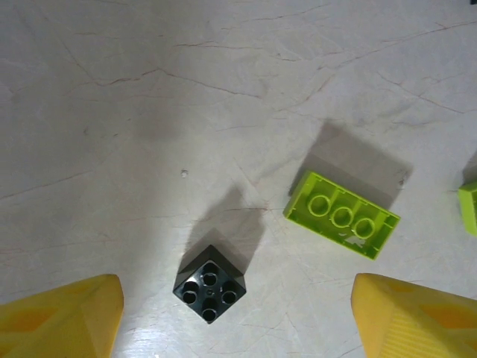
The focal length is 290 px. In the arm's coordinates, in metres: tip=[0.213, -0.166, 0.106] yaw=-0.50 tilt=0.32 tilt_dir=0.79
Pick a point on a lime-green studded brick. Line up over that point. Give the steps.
Lime-green studded brick: at (322, 206)
Where the gripper would land: (222, 215)
Error right in the picture ≈ 0.058 m
Error up in the picture ≈ 0.007 m
Picture right, in the arm's axes = (cos(yaw), sin(yaw)) = (cos(-0.50), sin(-0.50)) = (0.878, -0.479)
Picture up, in the arm's axes = (-sin(yaw), cos(yaw)) = (0.479, 0.878)
Move = error right * picture right + error up * picture up = 0.058 * (0.878, -0.479) + 0.007 * (0.479, 0.878) = (0.054, -0.022) m
Target = tip + move = (0.213, -0.166) + (0.054, -0.022) = (0.267, -0.188) m
Distance to move = sqrt(0.054^2 + (-0.022)^2) = 0.058 m
Lined up before moving (within 0.02 m)? 0.058 >= 0.02, so no
